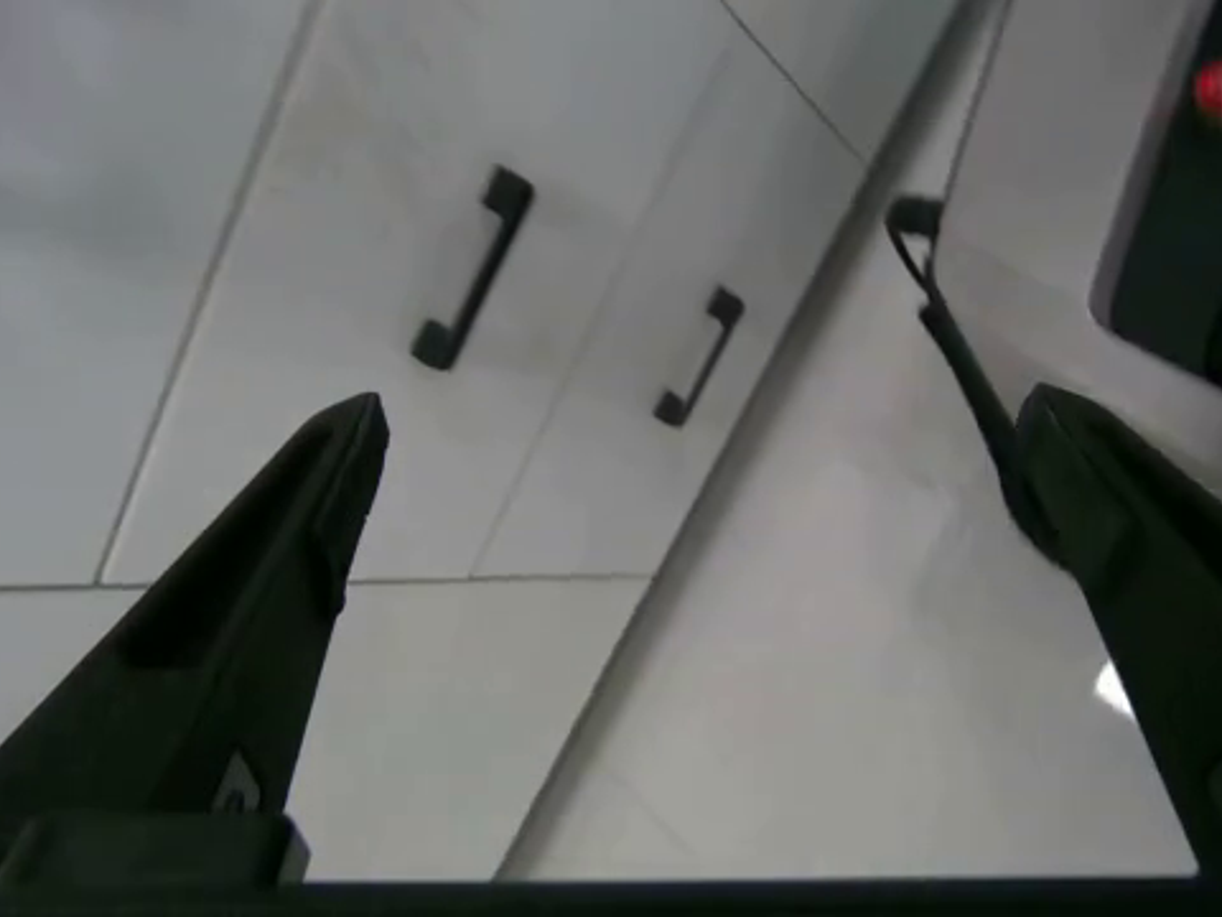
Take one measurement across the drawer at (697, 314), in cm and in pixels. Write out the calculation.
Real size ≈ 33.2 cm
Edge pixels: (572, 572), (801, 103)
Size in pixels = √((801 - 572)² + (572 - 103)²) = 522 px
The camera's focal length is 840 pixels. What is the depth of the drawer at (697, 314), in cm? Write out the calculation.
Depth = focal length × real size / size in pixels = 840 × 33.2 / 522 = 53.4 cm
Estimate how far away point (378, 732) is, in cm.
51.1
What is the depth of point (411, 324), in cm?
39.6
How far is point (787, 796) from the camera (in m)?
0.709
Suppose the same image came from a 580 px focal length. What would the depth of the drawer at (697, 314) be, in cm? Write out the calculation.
Depth = focal length × real size / size in pixels = 580 × 33.2 / 522 = 36.9 cm
